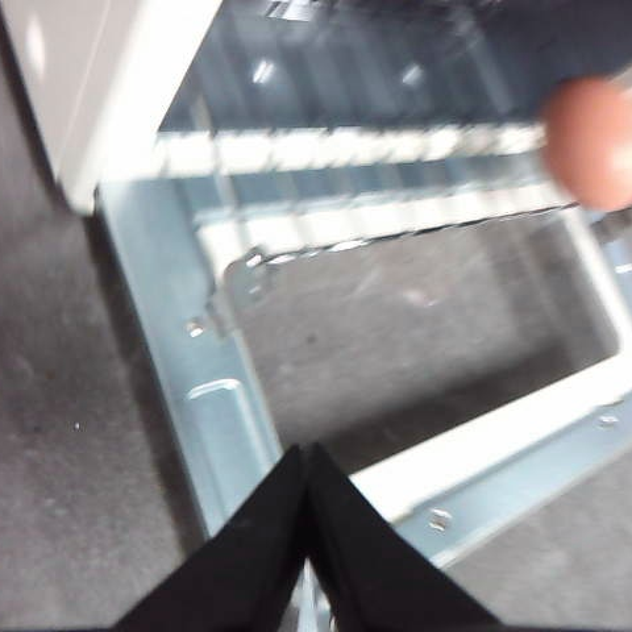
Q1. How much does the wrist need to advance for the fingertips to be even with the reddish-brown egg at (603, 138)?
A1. Roughly 0.184 m ahead of the tips.

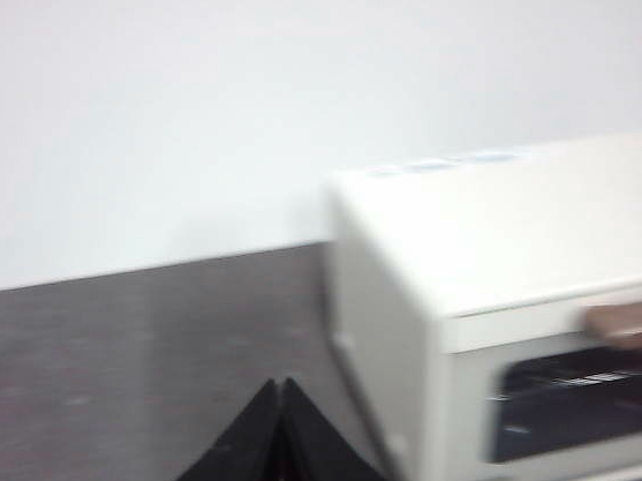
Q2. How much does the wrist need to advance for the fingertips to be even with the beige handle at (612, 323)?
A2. Roughly 0.137 m ahead of the tips.

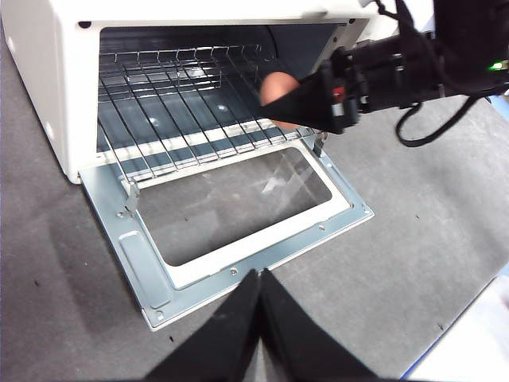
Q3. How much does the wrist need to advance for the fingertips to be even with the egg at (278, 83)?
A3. Roughly 0.264 m ahead of the tips.

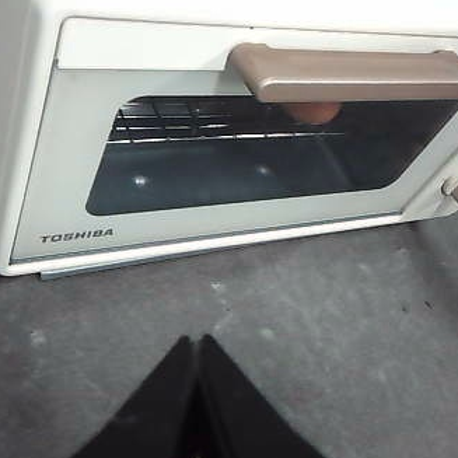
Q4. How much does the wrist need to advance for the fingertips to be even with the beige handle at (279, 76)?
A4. Roughly 0.153 m ahead of the tips.

